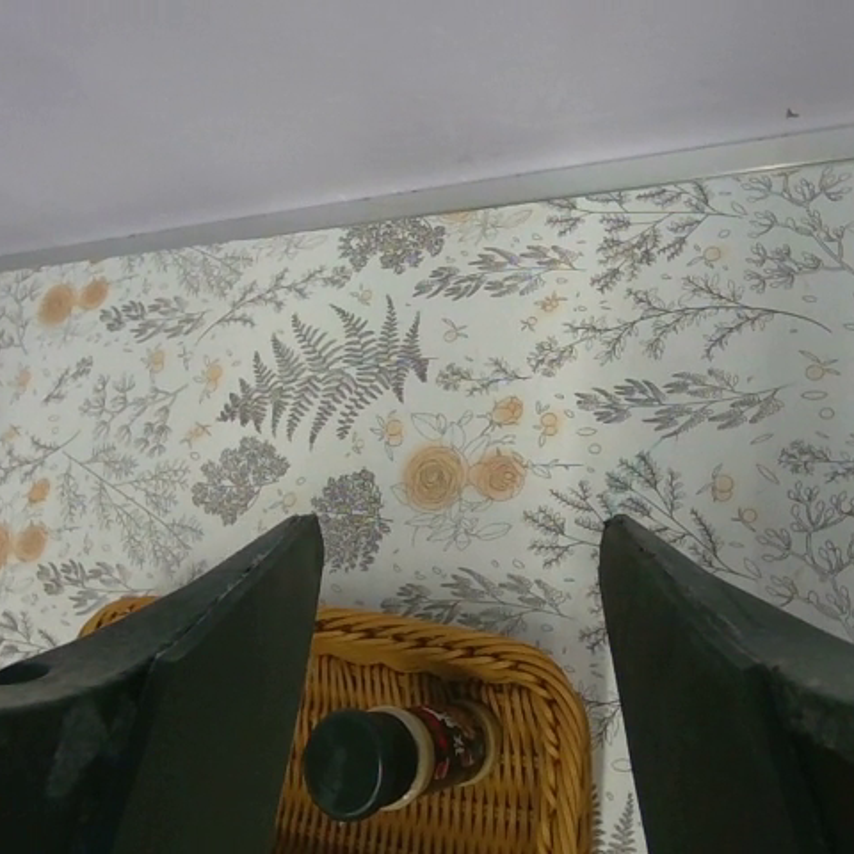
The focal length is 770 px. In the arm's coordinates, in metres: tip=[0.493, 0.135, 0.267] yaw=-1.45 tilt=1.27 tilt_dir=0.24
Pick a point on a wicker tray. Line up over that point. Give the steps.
Wicker tray: at (388, 659)
Going straight down, the gripper lands at: (661, 653)
Error right in the image ≈ -0.133 m
Error up in the image ≈ 0.000 m
Image right, in the arm's axes = (cos(yaw), sin(yaw)) = (cos(-1.45), sin(-1.45)) = (0.121, -0.993)
Image up, in the arm's axes = (-sin(yaw), cos(yaw)) = (0.993, 0.121)
Move = error right × image right + error up × image up = -0.133 × (0.121, -0.993) + 0.000 × (0.993, 0.121) = (-0.016, 0.132) m
New position = tip + move = (0.493, 0.135) + (-0.016, 0.132) = (0.477, 0.267) m
Length of the move = √((-0.016)² + 0.132²) = 0.133 m
Lined up to begin with (within 0.02 m)? 0.133 ≥ 0.02, so no
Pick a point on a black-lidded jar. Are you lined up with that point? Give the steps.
Black-lidded jar: at (388, 755)
Going straight down, the gripper lands at: (661, 653)
Error right in the image ≈ -0.089 m
Error up in the image ≈ -0.044 m
Image right, in the arm's axes = (cos(yaw), sin(yaw)) = (cos(-1.45), sin(-1.45)) = (0.121, -0.993)
Image up, in the arm's axes = (-sin(yaw), cos(yaw)) = (0.993, 0.121)
Move = error right × image right + error up × image up = -0.089 × (0.121, -0.993) + (-0.044) × (0.993, 0.121) = (-0.054, 0.083) m
New position = tip + move = (0.493, 0.135) + (-0.054, 0.083) = (0.439, 0.218) m
Length of the move = √((-0.054)² + 0.083²) = 0.099 m
Lined up (within 0.02 m)? 0.099 ≥ 0.02, so no
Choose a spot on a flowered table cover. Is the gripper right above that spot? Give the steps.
Flowered table cover: at (822, 363)
Going straight down, the gripper lands at: (661, 653)
Error right in the image ≈ 0.093 m
Error up in the image ≈ 0.139 m
Image right, in the arm's axes = (cos(yaw), sin(yaw)) = (cos(-1.45), sin(-1.45)) = (0.121, -0.993)
Image up, in the arm's axes = (-sin(yaw), cos(yaw)) = (0.993, 0.121)
Move = error right × image right + error up × image up = 0.093 × (0.121, -0.993) + 0.139 × (0.993, 0.121) = (0.149, -0.076) m
New position = tip + move = (0.493, 0.135) + (0.149, -0.076) = (0.642, 0.059) m
Length of the move = √(0.149² + (-0.076)²) = 0.167 m
Lined up (within 0.02 m)? 0.167 ≥ 0.02, so no
